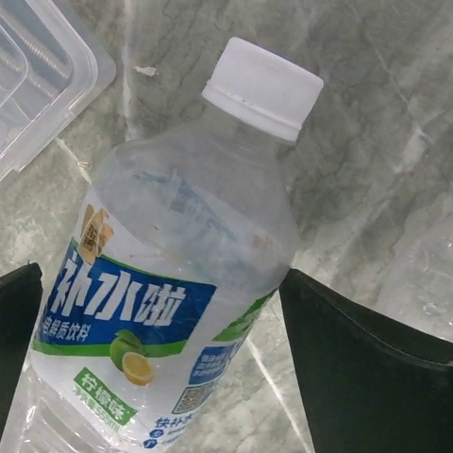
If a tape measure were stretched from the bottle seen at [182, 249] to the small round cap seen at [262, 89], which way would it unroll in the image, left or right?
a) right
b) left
a
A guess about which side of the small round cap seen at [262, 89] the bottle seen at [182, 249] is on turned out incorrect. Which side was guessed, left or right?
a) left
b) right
b
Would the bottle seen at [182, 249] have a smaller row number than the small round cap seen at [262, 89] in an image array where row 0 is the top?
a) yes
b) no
b
